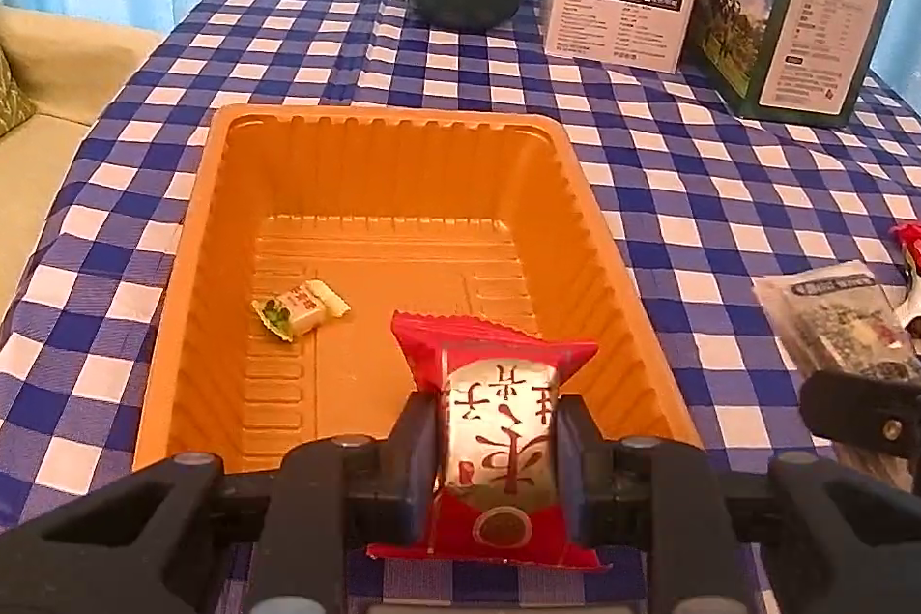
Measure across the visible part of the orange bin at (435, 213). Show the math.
True span: about 21.7 cm
Edge pixels: (167, 288), (634, 288)
Span in the image = 634 - 167 = 467 px
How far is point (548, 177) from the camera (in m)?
0.430
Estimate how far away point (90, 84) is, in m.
1.041
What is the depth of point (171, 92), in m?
0.532
